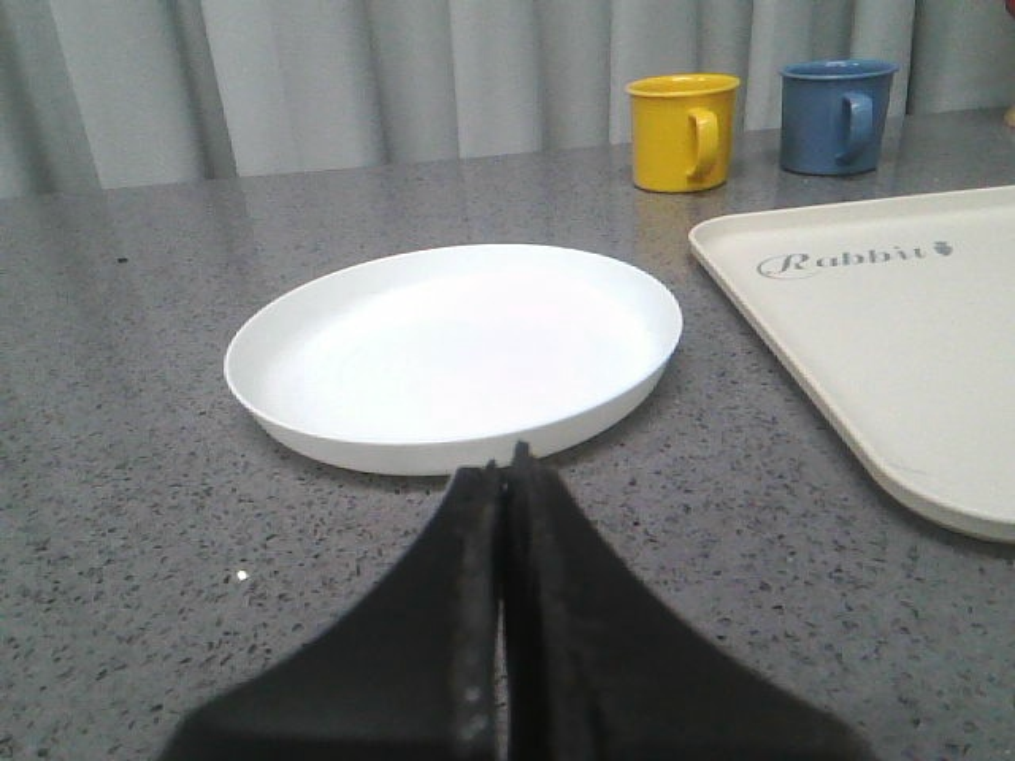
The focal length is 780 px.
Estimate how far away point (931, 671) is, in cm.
17.4
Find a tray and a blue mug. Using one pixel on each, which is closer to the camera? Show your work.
Tray: at (414, 363), depth ≈ 33.2 cm
Blue mug: at (833, 99), depth ≈ 51.6 cm
Depths: 33.2 < 51.6
Closer to the camera: tray
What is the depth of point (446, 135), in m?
0.699
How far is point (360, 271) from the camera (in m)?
0.391
